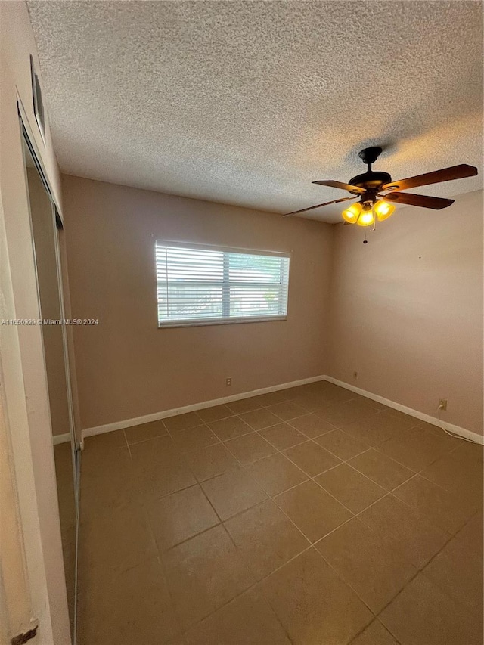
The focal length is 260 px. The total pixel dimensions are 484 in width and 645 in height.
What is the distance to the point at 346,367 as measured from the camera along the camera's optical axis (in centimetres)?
391

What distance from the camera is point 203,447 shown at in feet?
8.02

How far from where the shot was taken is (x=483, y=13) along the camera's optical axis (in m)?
0.90

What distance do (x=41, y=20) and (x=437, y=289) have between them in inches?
140

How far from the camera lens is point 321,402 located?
3443 millimetres

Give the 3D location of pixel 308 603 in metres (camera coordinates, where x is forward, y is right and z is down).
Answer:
(1.26, 0.33, 1.37)

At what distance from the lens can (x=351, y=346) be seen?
3.84 m

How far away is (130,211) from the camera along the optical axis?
255 cm

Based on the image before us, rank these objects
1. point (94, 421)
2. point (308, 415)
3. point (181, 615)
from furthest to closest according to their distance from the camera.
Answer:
point (308, 415) > point (94, 421) > point (181, 615)

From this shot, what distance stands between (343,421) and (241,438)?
4.02ft

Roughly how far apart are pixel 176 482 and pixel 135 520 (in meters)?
0.38

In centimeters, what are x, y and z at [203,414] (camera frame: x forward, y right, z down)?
(306, -45, 110)

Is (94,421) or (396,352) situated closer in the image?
(94,421)

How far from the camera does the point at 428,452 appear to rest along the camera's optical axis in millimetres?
2422

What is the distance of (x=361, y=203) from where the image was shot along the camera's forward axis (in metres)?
1.79

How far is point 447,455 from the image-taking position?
2387 millimetres

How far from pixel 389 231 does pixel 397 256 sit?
340 millimetres

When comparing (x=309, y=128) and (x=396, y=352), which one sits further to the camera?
(x=396, y=352)

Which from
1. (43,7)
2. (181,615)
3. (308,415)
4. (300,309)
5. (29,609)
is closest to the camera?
(29,609)

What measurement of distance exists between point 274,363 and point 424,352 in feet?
5.98

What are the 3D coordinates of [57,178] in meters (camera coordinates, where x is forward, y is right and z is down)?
(1.88, -1.35, -1.05)

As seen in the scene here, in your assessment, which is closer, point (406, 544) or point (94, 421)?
point (406, 544)

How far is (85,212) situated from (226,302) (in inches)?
66.5
